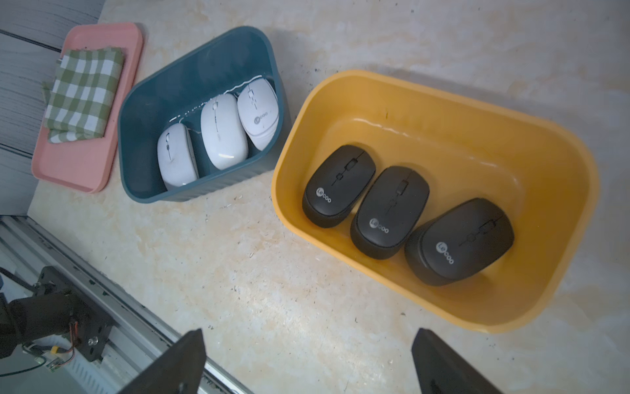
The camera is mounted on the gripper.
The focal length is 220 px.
In the gripper's camera frame, the direction toward the yellow bin at (477, 130) is up.
Aiming the tool tip at the blue bin at (191, 68) without moving forward requires 16.2 centimetres to the left and 10.9 centimetres up.
Looking down the gripper's axis, the fingertips are behind the yellow bin at (477, 130) by 15.0 centimetres.
I need to move sideways to line up with the yellow bin at (477, 130), and the move is 15.2 centimetres to the right.
To be level with the blue bin at (191, 68), the gripper must still advance 27.6 centimetres.
